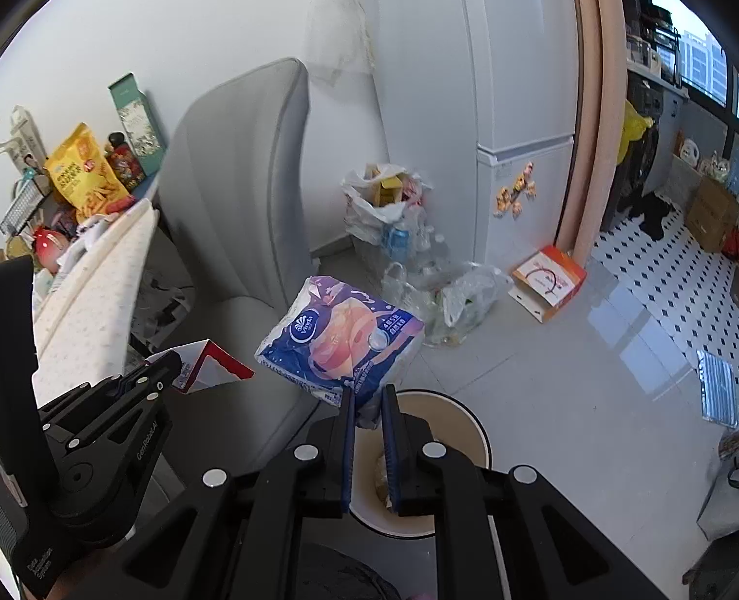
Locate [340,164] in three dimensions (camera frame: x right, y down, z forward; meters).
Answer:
(-0.109, -0.526, 1.072)

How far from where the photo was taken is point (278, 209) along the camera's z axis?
0.951 ft

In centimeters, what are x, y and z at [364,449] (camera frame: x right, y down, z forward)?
(-1.0, 29.0, 53.0)

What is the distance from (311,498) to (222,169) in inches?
21.70

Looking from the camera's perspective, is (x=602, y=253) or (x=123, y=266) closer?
(x=123, y=266)

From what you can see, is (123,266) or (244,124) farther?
(244,124)

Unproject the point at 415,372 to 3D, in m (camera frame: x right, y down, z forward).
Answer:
(0.149, 0.230, 0.930)

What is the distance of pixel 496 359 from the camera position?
0.905 meters

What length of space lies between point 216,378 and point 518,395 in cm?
87.4

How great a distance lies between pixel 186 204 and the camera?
0.523 meters

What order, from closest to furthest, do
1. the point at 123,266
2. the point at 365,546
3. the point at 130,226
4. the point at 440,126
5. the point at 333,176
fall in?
the point at 123,266, the point at 130,226, the point at 365,546, the point at 440,126, the point at 333,176

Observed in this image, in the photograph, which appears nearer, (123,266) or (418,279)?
(123,266)

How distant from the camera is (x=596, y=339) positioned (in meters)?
0.865

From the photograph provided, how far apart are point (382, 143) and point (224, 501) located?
1210mm

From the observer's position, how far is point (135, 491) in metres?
0.067

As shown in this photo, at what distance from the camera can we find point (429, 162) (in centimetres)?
88.0

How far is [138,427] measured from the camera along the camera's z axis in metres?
0.086

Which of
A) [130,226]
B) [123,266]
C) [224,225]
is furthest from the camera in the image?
[224,225]

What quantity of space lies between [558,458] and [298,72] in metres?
1.043

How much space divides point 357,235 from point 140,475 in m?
1.006

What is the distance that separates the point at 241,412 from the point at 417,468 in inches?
19.57

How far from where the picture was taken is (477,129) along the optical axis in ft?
2.023

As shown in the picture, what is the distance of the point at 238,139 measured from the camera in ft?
1.319
